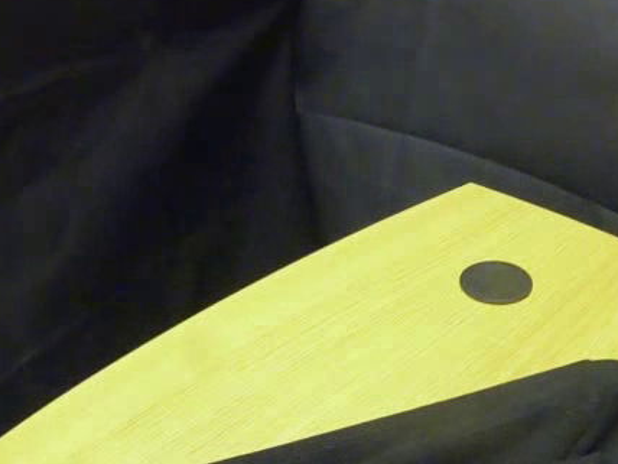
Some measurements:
1. I want to know how far point (x=262, y=197) is from the camera. Answer in mm.
It's 827 mm away.
2. How far from the camera would you say point (x=410, y=418) is (mm)?
184 mm or so.
3. Give me the depth of point (x=510, y=135). Answer in mm.
522 mm.
